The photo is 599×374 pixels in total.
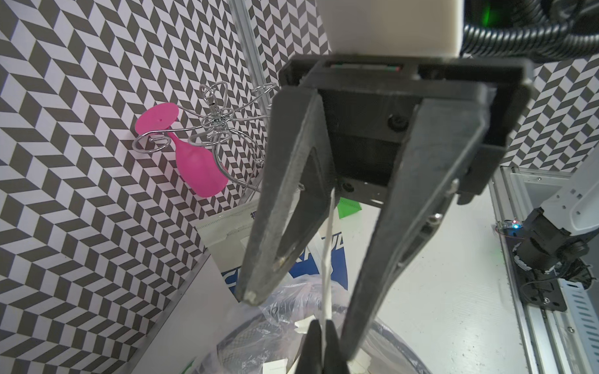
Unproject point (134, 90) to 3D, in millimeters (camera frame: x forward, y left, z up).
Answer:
(423, 292, 160)

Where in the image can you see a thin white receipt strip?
(328, 262)

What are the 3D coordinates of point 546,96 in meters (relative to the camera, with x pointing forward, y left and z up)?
(0.500, -0.590, 0.205)

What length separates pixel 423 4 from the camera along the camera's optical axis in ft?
0.228

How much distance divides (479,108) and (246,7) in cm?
72.1

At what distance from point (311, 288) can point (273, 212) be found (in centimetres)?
16.3

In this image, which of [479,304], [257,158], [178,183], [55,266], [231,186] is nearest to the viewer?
[55,266]

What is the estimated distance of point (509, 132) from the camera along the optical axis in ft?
0.258

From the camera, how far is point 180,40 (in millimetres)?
488

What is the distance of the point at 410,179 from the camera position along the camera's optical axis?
2.56 inches

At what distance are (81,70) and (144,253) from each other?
311 mm

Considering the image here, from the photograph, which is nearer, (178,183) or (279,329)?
(279,329)

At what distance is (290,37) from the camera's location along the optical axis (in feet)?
2.067

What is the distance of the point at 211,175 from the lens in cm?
47.3

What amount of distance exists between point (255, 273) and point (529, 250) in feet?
1.880

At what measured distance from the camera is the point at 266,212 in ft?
0.252

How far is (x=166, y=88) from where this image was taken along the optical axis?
0.472 m

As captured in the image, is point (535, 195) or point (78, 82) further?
point (535, 195)
